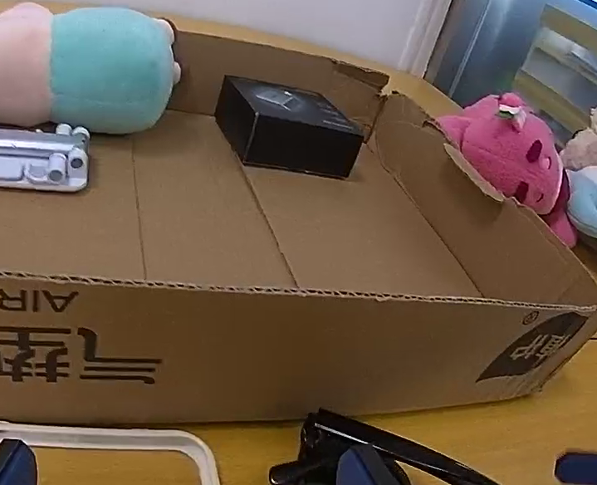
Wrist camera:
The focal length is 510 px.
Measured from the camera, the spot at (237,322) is 0.163 meters away.
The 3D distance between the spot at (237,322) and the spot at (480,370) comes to 0.146 meters.
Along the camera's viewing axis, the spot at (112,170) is 0.332 meters out.
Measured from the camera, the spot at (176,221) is 0.311 meters away.
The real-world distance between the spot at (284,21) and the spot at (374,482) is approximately 0.982 meters.
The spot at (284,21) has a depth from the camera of 0.948 meters.
